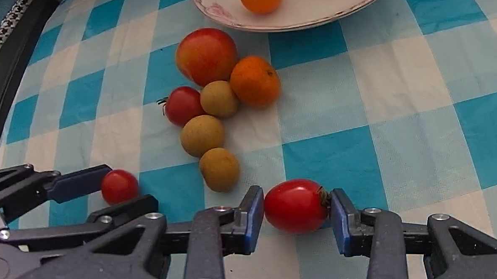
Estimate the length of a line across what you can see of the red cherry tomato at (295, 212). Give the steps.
Real size ≈ 2.5 cm
Edge pixels: (295, 179), (295, 233)
Size in pixels = 233 - 179 = 54 px
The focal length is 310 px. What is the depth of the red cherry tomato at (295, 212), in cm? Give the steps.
Distance from the camera = focal length * real size / size in pixels = 310 * 2.5 / 54 = 14.4 cm
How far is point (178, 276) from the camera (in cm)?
16.6
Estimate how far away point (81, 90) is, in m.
0.257
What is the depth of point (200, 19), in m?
0.260
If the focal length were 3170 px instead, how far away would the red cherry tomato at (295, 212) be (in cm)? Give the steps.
Distance from the camera = focal length * real size / size in pixels = 3170 * 2.5 / 54 = 146.8 cm
